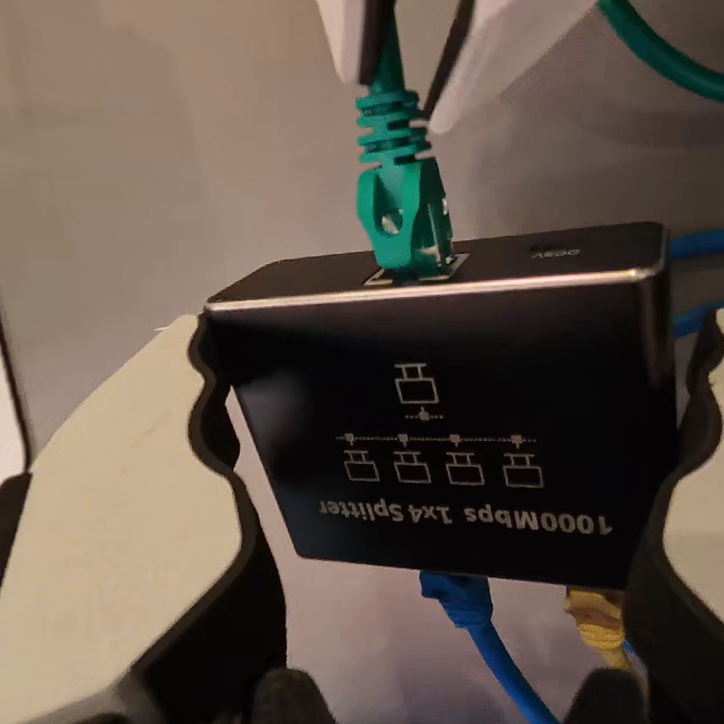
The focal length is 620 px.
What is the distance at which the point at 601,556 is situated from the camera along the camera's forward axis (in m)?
0.108

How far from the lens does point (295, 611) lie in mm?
275

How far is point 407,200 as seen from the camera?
0.328ft

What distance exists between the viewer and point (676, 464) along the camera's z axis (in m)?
0.097

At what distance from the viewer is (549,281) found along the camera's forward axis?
8.9 cm

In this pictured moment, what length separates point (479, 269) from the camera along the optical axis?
99mm

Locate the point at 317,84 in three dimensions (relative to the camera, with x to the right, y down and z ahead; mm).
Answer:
(-12, -92, 205)

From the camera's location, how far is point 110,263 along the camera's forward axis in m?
0.265

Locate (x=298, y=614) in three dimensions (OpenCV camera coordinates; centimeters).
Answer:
(-2.4, 10.8, 27.5)

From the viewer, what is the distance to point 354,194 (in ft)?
0.689

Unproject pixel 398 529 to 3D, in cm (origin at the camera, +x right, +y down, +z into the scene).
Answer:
(0.9, 3.4, 12.8)

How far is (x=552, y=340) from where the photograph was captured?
0.093 metres
